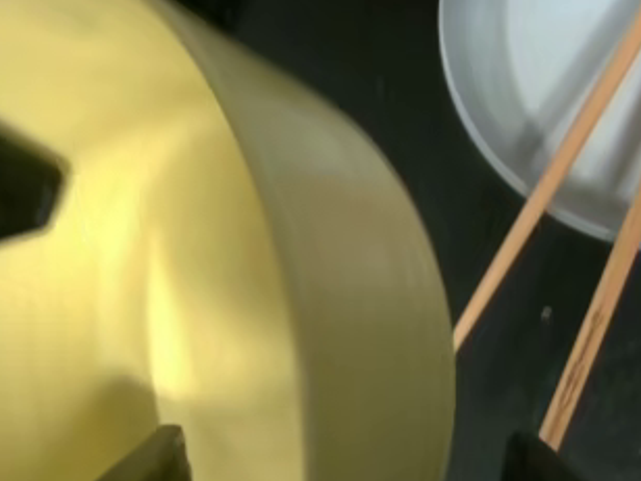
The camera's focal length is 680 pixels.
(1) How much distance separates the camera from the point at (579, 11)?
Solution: Approx. 10.3 inches
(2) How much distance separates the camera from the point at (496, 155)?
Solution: Approx. 10.2 inches
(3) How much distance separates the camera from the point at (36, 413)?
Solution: Approx. 5.8 inches
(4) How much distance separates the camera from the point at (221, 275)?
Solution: Approx. 5.5 inches
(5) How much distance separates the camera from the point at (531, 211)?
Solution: Approx. 9.5 inches
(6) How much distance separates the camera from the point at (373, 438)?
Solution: Approx. 3.2 inches
